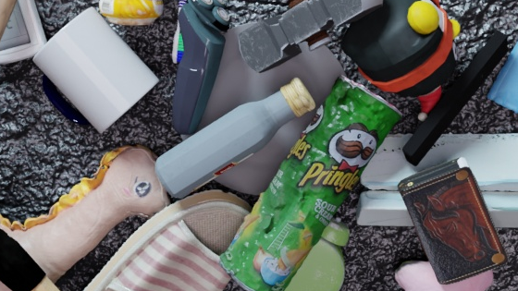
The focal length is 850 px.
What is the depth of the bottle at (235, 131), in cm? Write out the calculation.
Edges: (161, 182), (309, 90)
True span across the view ≈ 16.9 cm
Apparent span = sqrt((309 - 161)^2 + (182 - 90)^2) = 174 px
Distance = focal length * true span / apparent span = 850 * 16.9 / 174 = 82.6 cm
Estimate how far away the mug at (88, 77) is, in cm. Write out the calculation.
Edges: (58, 30), (130, 109)
True span across the view ≈ 10.5 cm
Apparent span = sqrt((130 - 58)^2 + (109 - 30)^2) = 107 px
Distance = focal length * true span / apparent span = 850 * 10.5 / 107 = 83.4 cm
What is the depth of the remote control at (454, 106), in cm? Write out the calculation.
Edges: (504, 34), (405, 159)
True span across the view ≈ 15.4 cm
Apparent span = sqrt((504 - 405)^2 + (159 - 34)^2) = 159 px
Distance = focal length * true span / apparent span = 850 * 15.4 / 159 = 82.3 cm
